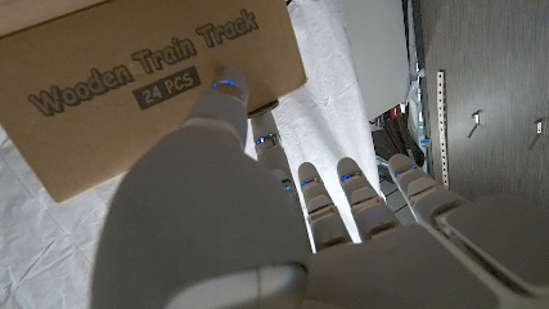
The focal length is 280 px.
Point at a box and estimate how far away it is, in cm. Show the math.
Pixel: (90, 81)
Edge pixels: (4, 128), (293, 29)
Size in pixels = √((293 − 4)² + (128 − 29)²) = 305 px
Actual size ≈ 14.0 cm
Depth = focal length × actual size ÷ size in pixels = 280 × 14.0 ÷ 305 = 12.9 cm
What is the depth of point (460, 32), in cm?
147.4
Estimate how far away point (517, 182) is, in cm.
153.5
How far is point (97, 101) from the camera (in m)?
0.128
